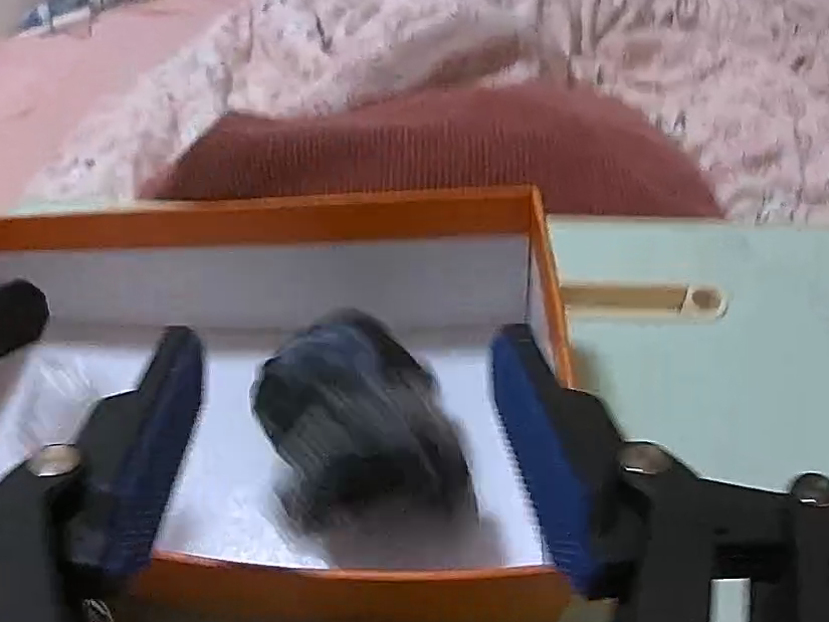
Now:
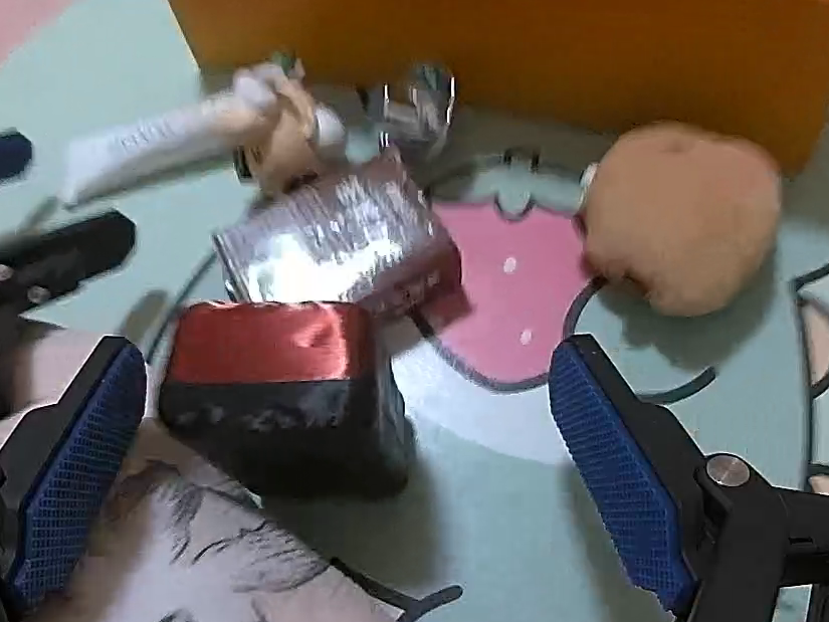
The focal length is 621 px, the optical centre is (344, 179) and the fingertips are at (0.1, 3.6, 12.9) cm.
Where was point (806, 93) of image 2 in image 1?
[532, 608]
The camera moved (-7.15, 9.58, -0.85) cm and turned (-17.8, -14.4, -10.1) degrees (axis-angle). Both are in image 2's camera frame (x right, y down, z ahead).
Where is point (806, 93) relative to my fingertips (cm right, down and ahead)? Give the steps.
Match in image 1: (532, 608)
Lens distortion: too large to triangulate
Depth by eye ≈ 13.0 cm
Right of the camera ≈ 12.3 cm
Down from the camera ≈ -2.3 cm
From the fingertips = (right, down, depth) - fingertips = (12.3, -2.3, 13.0) - (0.1, 3.6, 12.9) = (12.2, -5.9, 0.1) cm
Is that point where the fingertips would close? no
